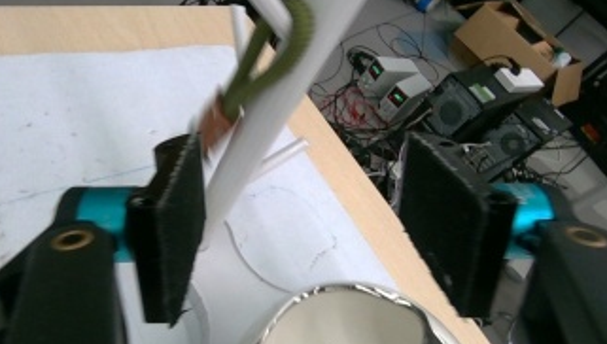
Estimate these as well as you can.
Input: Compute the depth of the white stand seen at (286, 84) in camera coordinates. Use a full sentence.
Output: Relative to the camera, the white stand seen at (286, 84) sits at a depth of 17.2cm.
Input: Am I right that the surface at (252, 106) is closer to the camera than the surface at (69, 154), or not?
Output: yes
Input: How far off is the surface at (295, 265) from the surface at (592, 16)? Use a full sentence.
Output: The surface at (592, 16) and the surface at (295, 265) sit about 284.2cm from each other.
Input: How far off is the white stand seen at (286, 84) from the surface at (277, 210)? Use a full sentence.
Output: The vector from the surface at (277, 210) to the white stand seen at (286, 84) has a length of 18.7cm.
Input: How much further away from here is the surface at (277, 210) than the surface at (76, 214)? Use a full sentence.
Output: Taking the surface at (76, 214) as the reference, the surface at (277, 210) is farther away by 26.8cm.
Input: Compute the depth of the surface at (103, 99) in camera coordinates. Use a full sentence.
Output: In this image, the depth of the surface at (103, 99) is roughly 33.1cm.
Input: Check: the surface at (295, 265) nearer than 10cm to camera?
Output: no
